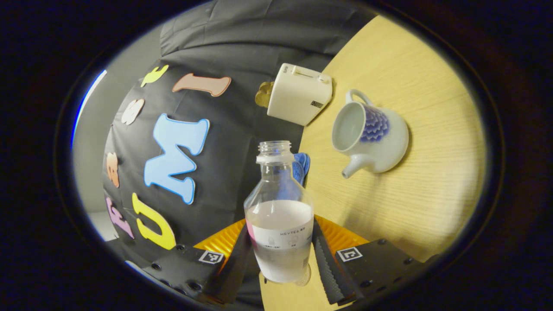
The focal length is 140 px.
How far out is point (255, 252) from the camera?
10.5 centimetres

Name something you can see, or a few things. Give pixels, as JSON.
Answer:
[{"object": "worktop", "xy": [423, 182]}]

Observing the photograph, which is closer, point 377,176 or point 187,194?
point 377,176

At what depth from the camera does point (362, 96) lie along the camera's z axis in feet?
0.46

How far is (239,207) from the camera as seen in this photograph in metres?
0.45

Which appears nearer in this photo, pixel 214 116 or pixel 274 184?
pixel 274 184

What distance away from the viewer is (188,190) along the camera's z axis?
416 mm

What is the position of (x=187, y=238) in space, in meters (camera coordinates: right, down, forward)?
(-0.378, 0.386, 0.397)

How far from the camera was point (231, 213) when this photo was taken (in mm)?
441

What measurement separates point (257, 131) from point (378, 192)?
1.394 ft

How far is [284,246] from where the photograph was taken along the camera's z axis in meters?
0.09

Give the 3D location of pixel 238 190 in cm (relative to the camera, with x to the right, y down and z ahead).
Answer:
(-13.3, 12.9, 45.3)

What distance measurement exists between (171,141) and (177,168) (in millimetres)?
123

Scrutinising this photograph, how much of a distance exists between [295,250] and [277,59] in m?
0.75

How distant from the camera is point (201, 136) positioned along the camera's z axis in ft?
1.45

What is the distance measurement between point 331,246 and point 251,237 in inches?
2.69

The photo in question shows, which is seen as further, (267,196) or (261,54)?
(261,54)

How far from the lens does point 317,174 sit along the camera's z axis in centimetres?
31.7
